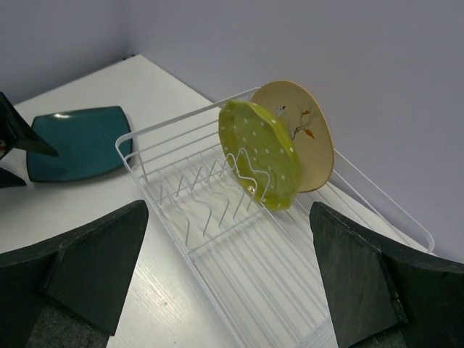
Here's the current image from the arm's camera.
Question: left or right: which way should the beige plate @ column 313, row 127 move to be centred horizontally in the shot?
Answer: Left.

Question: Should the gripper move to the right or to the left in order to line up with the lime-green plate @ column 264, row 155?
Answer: Right.

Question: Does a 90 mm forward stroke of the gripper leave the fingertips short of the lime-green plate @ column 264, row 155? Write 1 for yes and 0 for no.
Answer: 1

